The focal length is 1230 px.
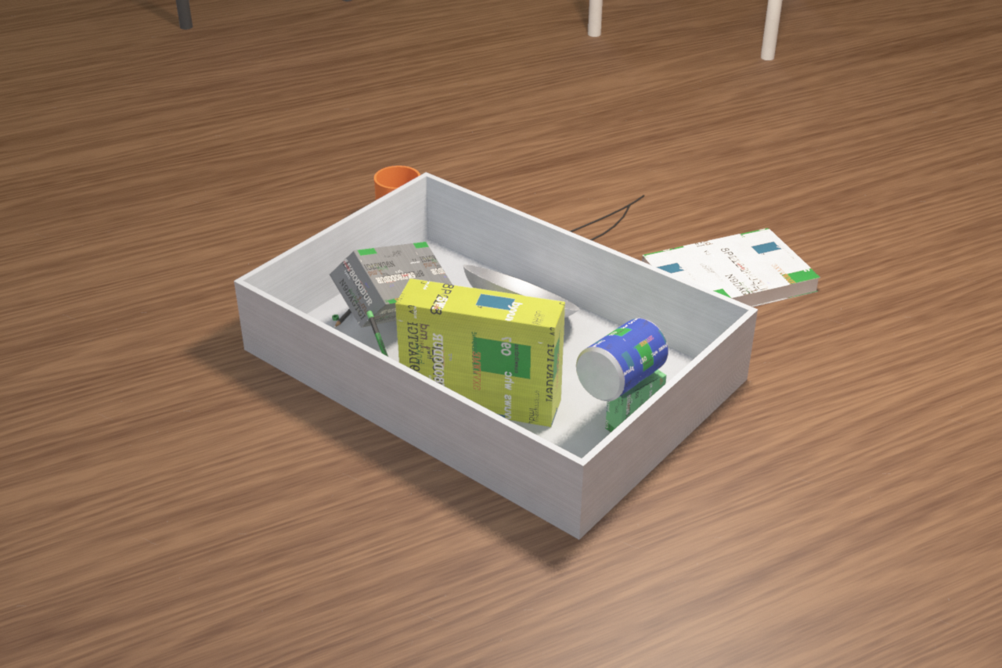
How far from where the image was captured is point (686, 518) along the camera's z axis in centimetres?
151.5

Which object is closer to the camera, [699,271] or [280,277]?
[280,277]

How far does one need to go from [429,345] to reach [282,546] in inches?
12.79

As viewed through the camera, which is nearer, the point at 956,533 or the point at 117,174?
the point at 956,533

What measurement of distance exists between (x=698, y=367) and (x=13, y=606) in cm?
86.6

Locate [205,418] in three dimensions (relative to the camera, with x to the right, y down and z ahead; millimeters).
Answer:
(-399, 114, 1666)

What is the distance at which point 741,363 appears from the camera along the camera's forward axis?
1.695 meters

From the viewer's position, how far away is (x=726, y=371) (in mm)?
1661

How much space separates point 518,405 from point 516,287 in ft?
0.941

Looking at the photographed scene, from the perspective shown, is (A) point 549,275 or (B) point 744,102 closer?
(A) point 549,275

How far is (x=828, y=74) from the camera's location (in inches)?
100.37

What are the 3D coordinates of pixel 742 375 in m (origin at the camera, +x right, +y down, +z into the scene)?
(0.335, 0.057, 1.715)

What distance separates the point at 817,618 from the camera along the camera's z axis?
1.388 meters

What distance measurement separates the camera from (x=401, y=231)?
1.962 m

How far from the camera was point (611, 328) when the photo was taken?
1828 millimetres

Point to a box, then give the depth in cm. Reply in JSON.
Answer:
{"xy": [485, 346], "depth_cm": 159.5}

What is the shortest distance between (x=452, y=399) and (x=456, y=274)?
0.459 m

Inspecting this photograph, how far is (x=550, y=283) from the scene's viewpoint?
1.891 meters

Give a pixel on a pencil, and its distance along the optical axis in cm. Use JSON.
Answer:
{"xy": [376, 333], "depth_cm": 168.2}
